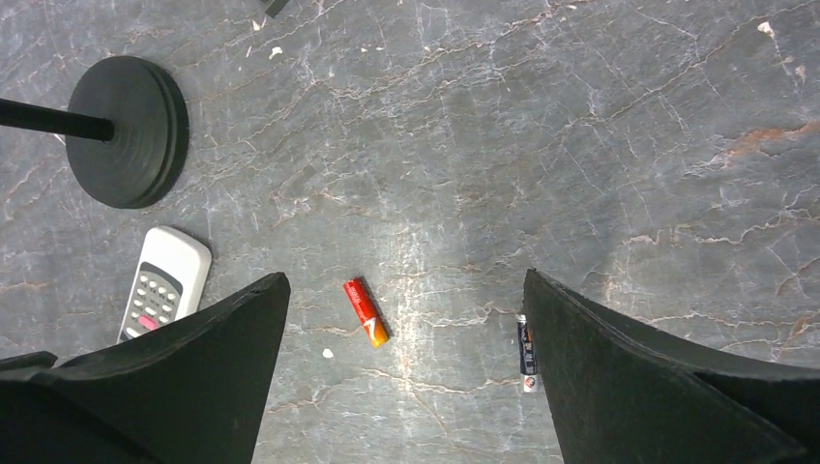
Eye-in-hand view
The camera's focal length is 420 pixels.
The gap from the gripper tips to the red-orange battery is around 111 mm.
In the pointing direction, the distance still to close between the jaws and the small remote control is 91 mm.
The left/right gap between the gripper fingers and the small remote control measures 163 mm to the left.
